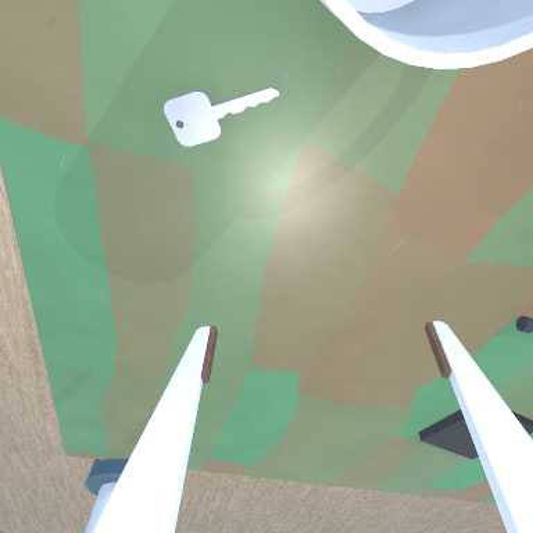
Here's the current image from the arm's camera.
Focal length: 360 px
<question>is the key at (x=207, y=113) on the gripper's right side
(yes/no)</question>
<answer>No.</answer>
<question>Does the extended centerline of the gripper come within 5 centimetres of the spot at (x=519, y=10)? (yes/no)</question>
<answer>No.</answer>
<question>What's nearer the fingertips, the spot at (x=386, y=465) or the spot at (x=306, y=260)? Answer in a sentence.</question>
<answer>Checking the spot at (x=386, y=465) against the spot at (x=306, y=260), the one nearer my gripper is the spot at (x=306, y=260).</answer>
